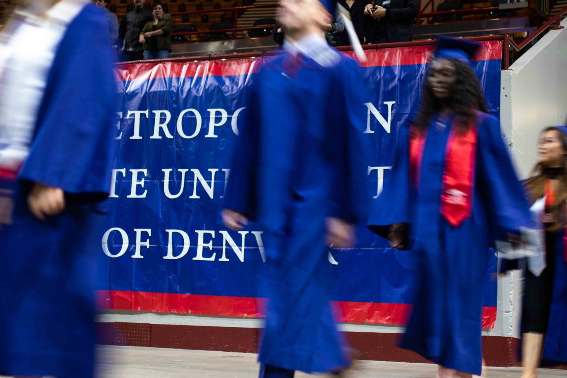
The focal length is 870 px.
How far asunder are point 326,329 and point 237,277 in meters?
4.48

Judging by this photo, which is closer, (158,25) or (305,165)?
(305,165)

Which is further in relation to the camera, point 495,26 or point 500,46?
point 495,26

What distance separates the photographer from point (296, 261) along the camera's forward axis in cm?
285

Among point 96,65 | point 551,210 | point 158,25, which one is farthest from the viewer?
point 158,25

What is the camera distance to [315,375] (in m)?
5.09

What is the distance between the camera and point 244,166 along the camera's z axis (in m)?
3.08

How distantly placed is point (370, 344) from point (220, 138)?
2.15 metres

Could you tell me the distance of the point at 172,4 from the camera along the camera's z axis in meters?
17.2

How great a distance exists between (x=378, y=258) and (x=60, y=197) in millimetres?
4980

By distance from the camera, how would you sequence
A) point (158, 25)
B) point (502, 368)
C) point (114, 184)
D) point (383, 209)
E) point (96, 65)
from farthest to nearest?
point (158, 25) > point (114, 184) > point (502, 368) > point (383, 209) > point (96, 65)

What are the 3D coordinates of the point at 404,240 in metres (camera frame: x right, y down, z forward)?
(0.53, 0.22, 3.82)

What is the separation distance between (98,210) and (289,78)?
98cm

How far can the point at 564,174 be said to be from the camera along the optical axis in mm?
4759

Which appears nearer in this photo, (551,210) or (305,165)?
(305,165)

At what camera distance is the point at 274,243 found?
2888mm

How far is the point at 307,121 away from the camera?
298 cm

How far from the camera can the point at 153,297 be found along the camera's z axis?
7.55 metres

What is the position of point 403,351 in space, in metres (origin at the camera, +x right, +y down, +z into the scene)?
(0.97, 1.31, 7.03)

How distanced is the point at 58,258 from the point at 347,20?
171 centimetres

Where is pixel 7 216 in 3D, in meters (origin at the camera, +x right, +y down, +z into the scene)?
(-0.69, 0.07, 2.16)

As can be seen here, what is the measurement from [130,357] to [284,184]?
3.73m

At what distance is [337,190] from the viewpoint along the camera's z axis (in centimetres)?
301
